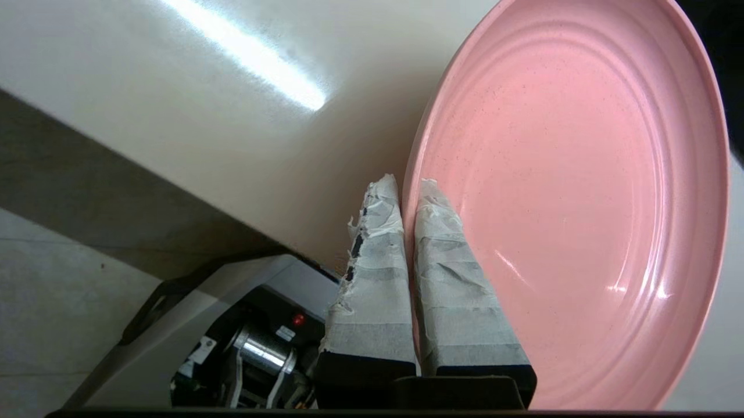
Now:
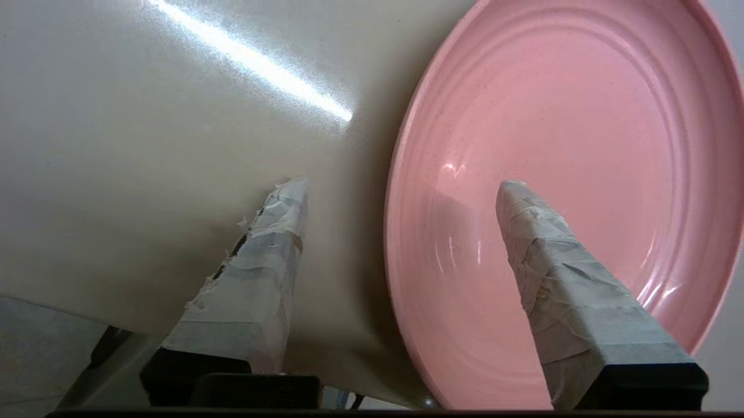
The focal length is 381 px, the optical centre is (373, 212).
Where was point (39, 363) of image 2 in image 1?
[65, 340]
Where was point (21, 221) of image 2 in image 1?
[274, 193]
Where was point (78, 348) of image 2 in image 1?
[102, 329]
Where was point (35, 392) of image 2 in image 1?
[58, 367]
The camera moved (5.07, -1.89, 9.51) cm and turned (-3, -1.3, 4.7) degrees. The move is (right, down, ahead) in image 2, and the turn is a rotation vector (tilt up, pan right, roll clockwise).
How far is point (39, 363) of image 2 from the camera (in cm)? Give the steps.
Match in image 1: (65, 340)
Lens distortion: small
With the camera's turn undone = (65, 340) rotated by (3, 1.3, -4.7) degrees = (94, 340)
Disparity in x = 94 - 39 = 55 px
Pixels from centre = 94 - 373 = -279 px
Depth = (focal length * move right - pixels from centre * move ahead) / disparity = (381 * 5.07 - (-279) * 9.51) / 55 = (1931.67 - (-2653.29)) / 55 = 4584.96 / 55 = 83.4 cm
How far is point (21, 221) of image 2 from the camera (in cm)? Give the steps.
Match in image 1: (274, 193)
Lens distortion: small
With the camera's turn undone = (274, 193) rotated by (3, 1.3, -4.7) degrees = (281, 181)
Disparity in x = 281 - 21 = 260 px
Pixels from centre = 281 - 373 = -92 px
Depth = (focal length * move right - pixels from centre * move ahead) / disparity = (381 * 5.07 - (-92) * 9.51) / 260 = (1931.67 - (-874.92)) / 260 = 2806.59 / 260 = 10.8 cm
